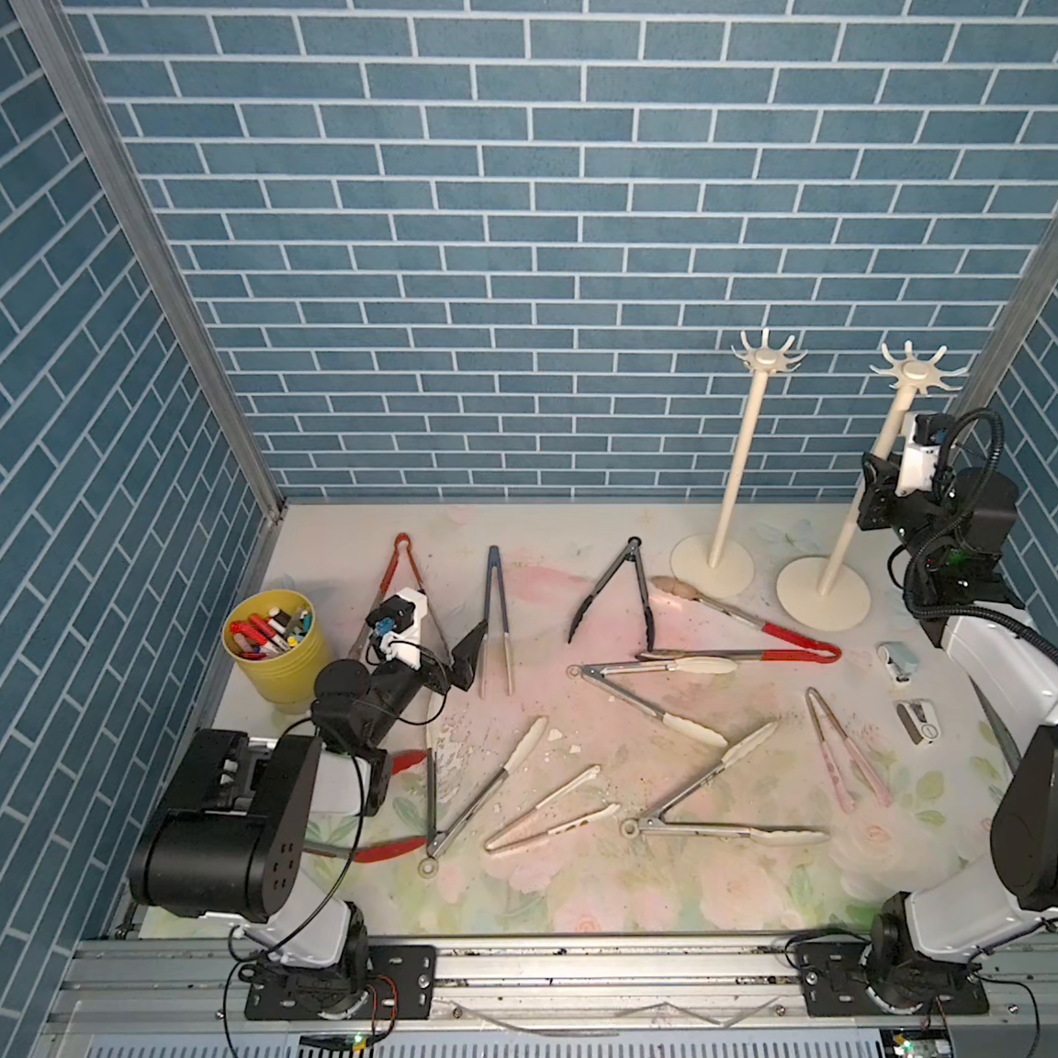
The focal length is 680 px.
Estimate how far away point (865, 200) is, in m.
0.87
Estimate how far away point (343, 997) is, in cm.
68.8
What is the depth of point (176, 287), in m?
0.93
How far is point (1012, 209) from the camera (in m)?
0.88
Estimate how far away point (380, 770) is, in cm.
72.2
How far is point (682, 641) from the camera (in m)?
1.05
